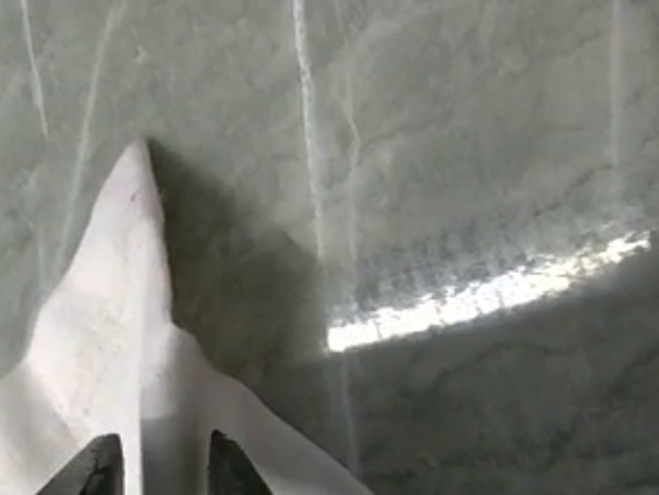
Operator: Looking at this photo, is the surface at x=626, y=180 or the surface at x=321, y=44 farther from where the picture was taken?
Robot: The surface at x=321, y=44
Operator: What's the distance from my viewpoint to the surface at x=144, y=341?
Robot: ~15.5 centimetres
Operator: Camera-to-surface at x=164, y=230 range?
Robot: ~15.9 centimetres
